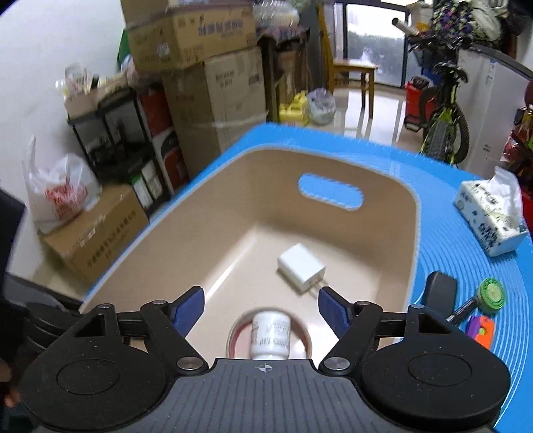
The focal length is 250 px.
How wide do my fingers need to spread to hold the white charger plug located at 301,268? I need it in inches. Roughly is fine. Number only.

2

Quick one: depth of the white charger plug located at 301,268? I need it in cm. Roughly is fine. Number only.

27

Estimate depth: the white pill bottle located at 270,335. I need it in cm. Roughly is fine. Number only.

21

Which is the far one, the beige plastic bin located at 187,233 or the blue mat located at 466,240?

blue mat

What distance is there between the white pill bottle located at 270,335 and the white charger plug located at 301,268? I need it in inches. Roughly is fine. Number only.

3

